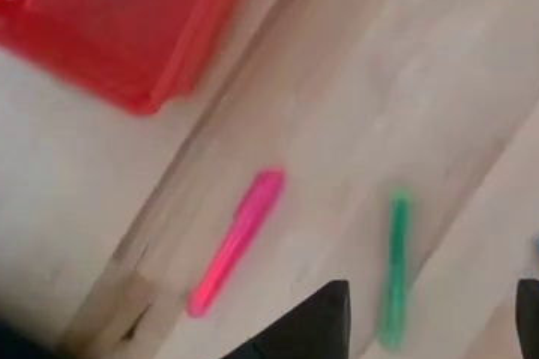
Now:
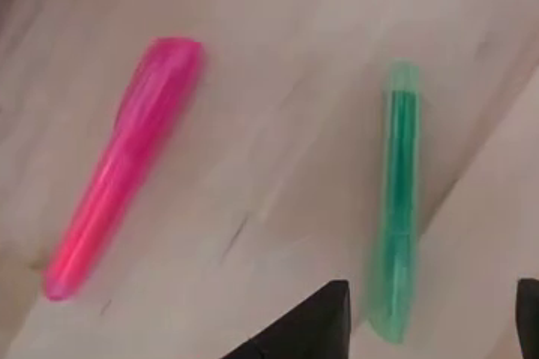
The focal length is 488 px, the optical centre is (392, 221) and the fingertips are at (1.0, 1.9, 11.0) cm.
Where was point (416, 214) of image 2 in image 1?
[408, 270]
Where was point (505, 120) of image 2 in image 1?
[461, 215]
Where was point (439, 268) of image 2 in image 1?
[422, 304]
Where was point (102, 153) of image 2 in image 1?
[225, 233]
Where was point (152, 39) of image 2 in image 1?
[258, 170]
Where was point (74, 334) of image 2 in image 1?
[200, 340]
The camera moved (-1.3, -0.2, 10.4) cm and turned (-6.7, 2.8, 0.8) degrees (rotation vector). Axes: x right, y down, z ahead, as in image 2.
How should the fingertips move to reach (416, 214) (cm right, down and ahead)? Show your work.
Match in image 1: (408, 270)
Lens distortion: small
With the camera's turn undone = (408, 270) rotated by (6.7, -2.8, -0.8) degrees = (384, 213)
Parallax in x = 384 - 416 = -32 px
Pixels from centre = 384 - 392 = -8 px
Depth = (focal length * move right - pixels from centre * move ahead) / parallax = (488 * (-1.3) - (-8) * 10.4) / (-32) = (-634.4 - (-83.2)) / (-32) = -551.2 / (-32) = 17.2 cm
Right of the camera = (x - centre x) * depth / focal length = (416 - 392) * 17.2 / 488 = 0.8 cm
Down from the camera = (y - centre y) * depth / focal length = (214 - 221) * 17.2 / 488 = -0.2 cm
Offset = (right, down, depth) - fingertips = (0.8, -0.2, 17.2) - (1.0, 1.9, 11.0) = (-0.2, -2.1, 6.2) cm
Between the fingers? no
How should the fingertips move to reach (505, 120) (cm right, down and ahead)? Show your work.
Match in image 1: (461, 215)
Lens distortion: small
With the camera's turn undone = (461, 215) rotated by (6.7, -2.8, -0.8) degrees = (437, 157)
Parallax in x = 437 - 505 = -68 px
Pixels from centre = 437 - 392 = 45 px
Depth = (focal length * move right - pixels from centre * move ahead) / parallax = (488 * (-1.3) - 45 * 10.4) / (-68) = (-634.4 - 468) / (-68) = -1102.4 / (-68) = 16.2 cm
Right of the camera = (x - centre x) * depth / focal length = (505 - 392) * 16.2 / 488 = 3.8 cm
Down from the camera = (y - centre y) * depth / focal length = (120 - 221) * 16.2 / 488 = -3.4 cm
Offset = (right, down, depth) - fingertips = (3.8, -3.4, 16.2) - (1.0, 1.9, 11.0) = (2.8, -5.3, 5.2) cm
Between the fingers? no
